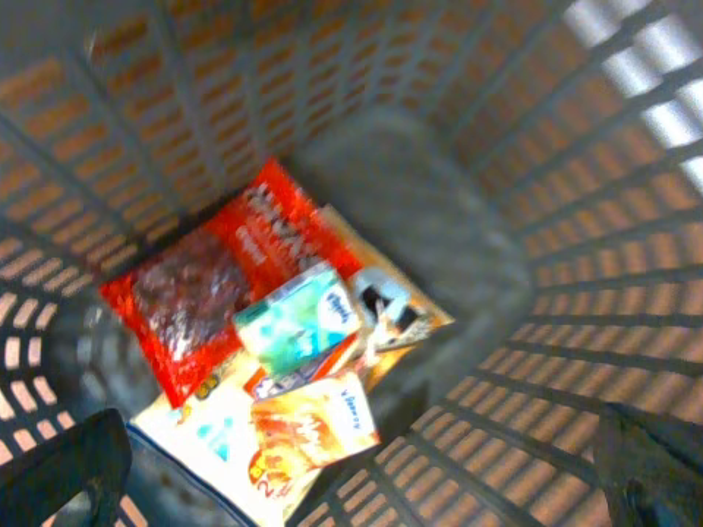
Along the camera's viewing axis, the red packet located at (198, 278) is 34.8 cm out.
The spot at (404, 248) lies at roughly 41.3 cm from the camera.
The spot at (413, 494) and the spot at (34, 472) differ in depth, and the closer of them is the spot at (34, 472).
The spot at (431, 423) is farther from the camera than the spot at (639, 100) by 9.4 cm.
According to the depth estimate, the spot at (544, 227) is 37.3 cm from the camera.
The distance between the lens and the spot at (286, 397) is 33.4 cm.
